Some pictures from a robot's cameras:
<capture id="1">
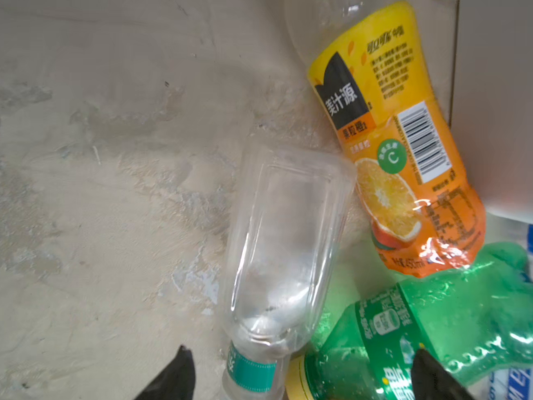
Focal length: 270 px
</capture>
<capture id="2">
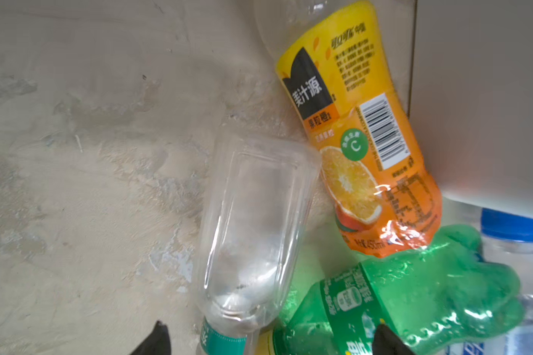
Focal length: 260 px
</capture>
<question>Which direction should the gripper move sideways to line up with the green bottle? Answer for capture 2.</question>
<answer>Right.</answer>
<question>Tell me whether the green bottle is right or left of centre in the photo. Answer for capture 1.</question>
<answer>Right.</answer>
